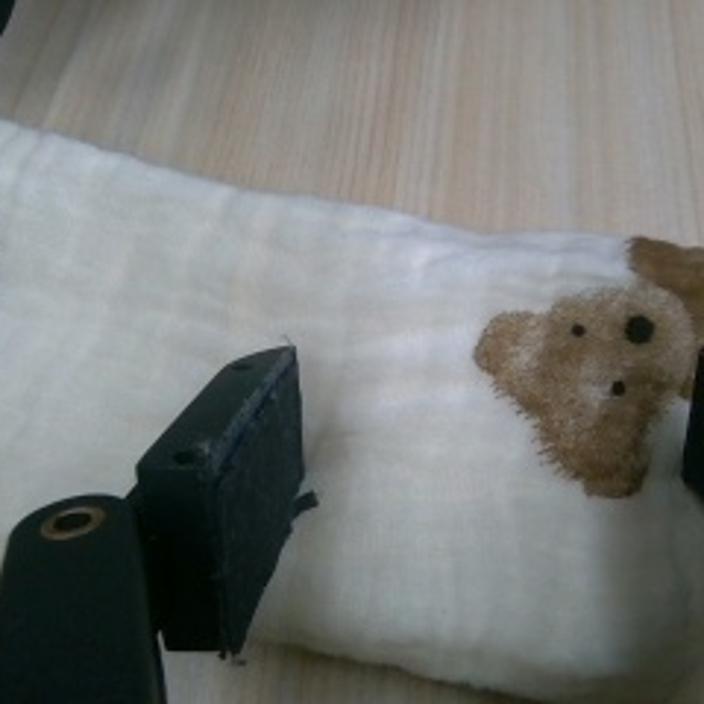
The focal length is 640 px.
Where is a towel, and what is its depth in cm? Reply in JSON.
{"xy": [54, 277], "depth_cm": 12.2}
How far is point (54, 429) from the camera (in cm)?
11.0
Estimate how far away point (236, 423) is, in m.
0.070
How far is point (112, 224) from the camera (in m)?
0.128
